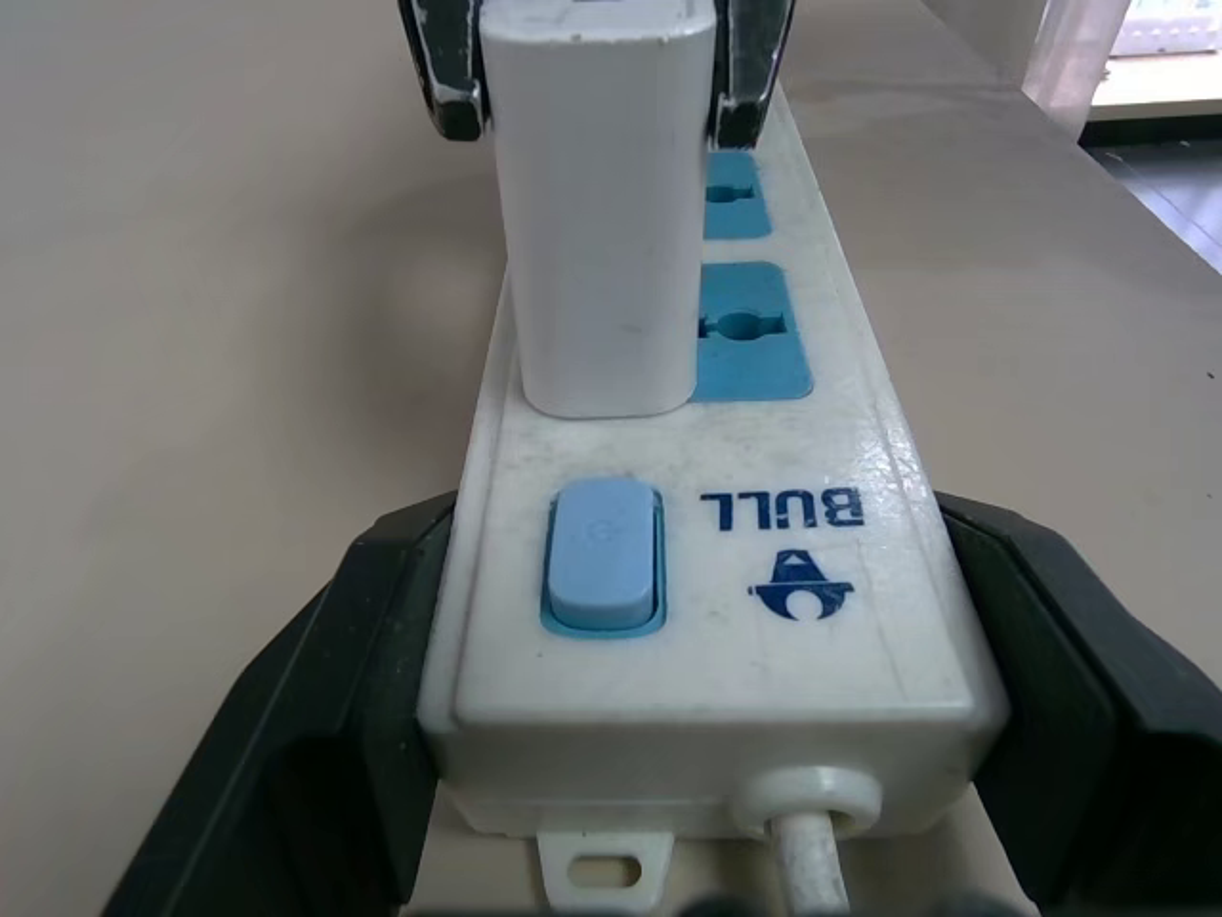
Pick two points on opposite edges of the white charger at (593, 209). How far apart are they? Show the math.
Physical size ≈ 2.2 cm
Endpoints: (503, 209), (703, 209)
Size in pixels = 703 - 503 = 200 px
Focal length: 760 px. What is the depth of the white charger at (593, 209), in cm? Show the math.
Depth = focal length * physical size / size in pixels = 760 * 2.2 / 200 = 8.4 cm
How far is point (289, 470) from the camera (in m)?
0.132
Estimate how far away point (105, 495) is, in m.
0.130
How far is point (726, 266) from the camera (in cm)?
12.3
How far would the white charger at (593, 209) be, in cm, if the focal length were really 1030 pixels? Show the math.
Depth = focal length * physical size / size in pixels = 1030 * 2.2 / 200 = 11.3 cm
